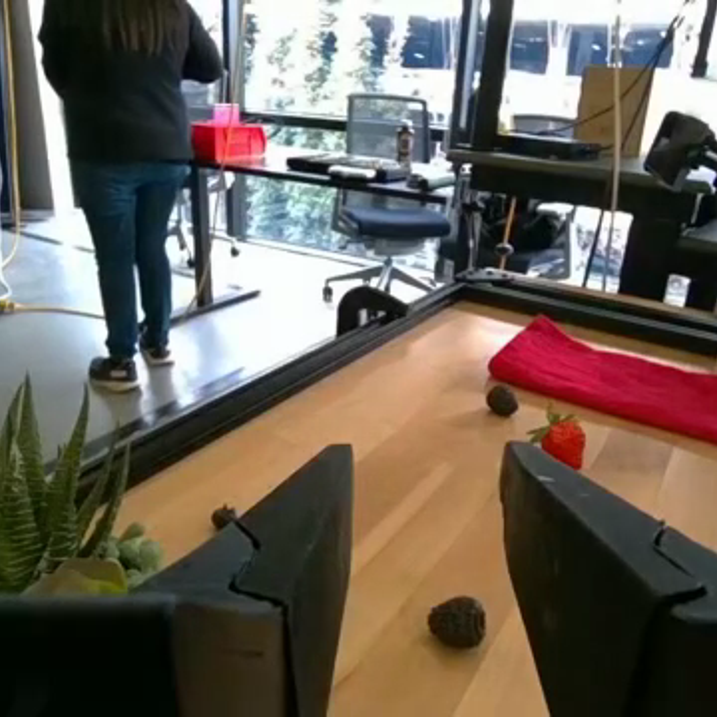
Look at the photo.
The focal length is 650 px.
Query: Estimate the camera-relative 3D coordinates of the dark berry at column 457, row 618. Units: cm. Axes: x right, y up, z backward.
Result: (4.2, -12.6, -31.8)
